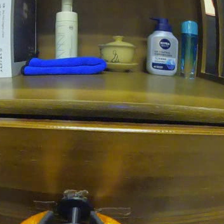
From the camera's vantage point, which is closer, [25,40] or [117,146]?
[117,146]

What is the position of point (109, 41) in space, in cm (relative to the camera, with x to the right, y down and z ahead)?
(-0.1, -19.2, 46.5)

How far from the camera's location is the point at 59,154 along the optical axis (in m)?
0.127

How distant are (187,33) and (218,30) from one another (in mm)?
76

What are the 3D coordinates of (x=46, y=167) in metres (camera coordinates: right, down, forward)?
(-0.044, 0.042, 0.129)

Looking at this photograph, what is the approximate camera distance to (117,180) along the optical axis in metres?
0.135

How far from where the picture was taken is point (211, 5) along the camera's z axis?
38.9 cm

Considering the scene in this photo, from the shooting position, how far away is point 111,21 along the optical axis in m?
0.452

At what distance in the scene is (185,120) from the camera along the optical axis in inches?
5.80

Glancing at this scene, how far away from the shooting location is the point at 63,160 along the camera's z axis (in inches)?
5.05

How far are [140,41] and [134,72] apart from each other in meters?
0.105

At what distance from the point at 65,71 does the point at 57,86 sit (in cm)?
12.3

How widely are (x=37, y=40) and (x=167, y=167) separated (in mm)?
440

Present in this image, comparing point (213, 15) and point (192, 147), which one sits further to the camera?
point (213, 15)

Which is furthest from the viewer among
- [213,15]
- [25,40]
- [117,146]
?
[213,15]

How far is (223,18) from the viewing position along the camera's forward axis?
13.91 inches

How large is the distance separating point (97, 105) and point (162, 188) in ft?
0.272

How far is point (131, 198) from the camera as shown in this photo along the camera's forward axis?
0.140 meters

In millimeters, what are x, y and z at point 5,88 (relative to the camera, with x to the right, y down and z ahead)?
(-107, -30, 192)

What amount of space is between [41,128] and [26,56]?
0.291 m

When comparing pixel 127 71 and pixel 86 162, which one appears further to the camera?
pixel 127 71

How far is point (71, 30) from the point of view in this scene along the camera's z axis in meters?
0.358

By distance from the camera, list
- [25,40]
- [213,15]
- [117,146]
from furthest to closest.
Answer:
1. [213,15]
2. [25,40]
3. [117,146]
